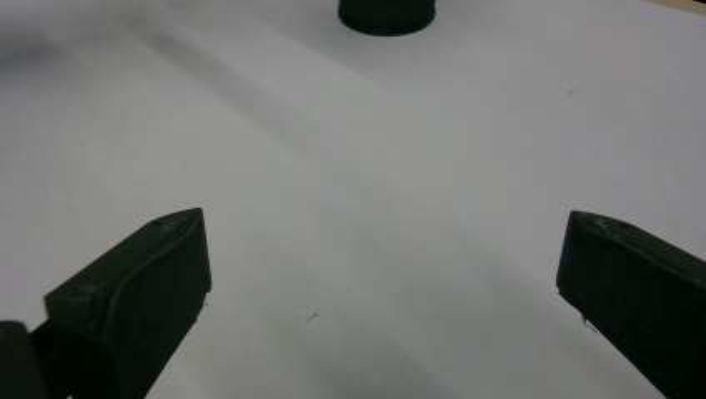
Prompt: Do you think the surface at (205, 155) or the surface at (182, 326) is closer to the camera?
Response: The surface at (182, 326) is nearer the lens.

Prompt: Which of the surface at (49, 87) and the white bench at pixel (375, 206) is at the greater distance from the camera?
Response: The surface at (49, 87), it's more distant.

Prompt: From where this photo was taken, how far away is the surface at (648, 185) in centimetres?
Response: 18.6 centimetres or so.

